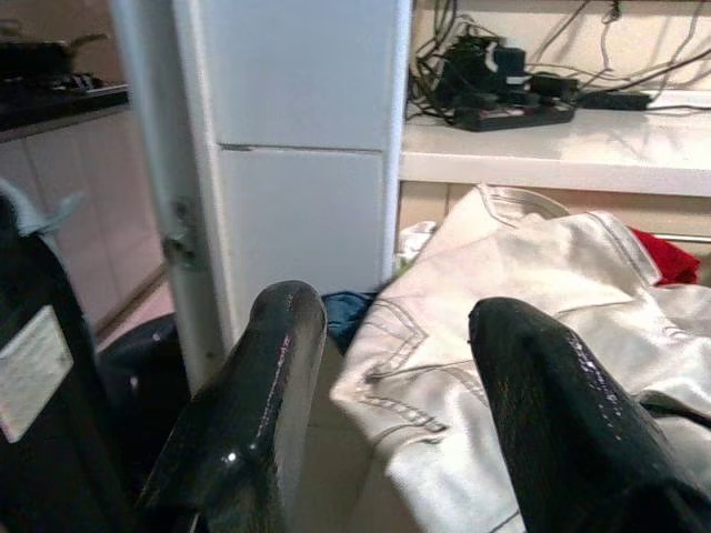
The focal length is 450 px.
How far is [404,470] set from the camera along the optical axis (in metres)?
0.178

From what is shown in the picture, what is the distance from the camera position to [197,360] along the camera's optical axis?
1.412 feet

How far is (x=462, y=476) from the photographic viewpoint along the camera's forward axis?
0.180 m

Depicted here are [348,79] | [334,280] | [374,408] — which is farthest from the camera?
[334,280]

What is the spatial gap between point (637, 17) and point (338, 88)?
0.839m

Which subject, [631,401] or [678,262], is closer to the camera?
[631,401]

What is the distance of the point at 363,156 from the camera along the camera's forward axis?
31.6 cm

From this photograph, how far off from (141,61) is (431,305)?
240 mm

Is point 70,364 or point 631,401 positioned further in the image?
point 70,364

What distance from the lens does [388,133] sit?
308mm

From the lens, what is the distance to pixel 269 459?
0.193 feet

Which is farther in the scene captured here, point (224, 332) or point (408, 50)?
point (224, 332)

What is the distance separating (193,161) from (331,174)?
9.6cm

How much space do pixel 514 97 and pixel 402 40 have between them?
0.520m

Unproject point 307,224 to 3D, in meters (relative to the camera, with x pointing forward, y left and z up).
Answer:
(0.345, 0.040, 0.033)

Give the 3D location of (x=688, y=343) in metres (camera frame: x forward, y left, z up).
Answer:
(0.273, -0.202, -0.046)

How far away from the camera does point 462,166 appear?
536mm

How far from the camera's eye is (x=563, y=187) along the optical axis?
1.778 feet

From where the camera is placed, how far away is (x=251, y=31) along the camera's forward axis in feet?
0.908

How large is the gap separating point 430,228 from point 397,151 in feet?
0.353

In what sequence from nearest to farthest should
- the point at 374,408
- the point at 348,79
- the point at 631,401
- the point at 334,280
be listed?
the point at 631,401
the point at 374,408
the point at 348,79
the point at 334,280

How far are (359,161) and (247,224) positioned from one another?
9.9 cm

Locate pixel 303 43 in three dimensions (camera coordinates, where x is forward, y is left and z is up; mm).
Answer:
(280, 35, 141)
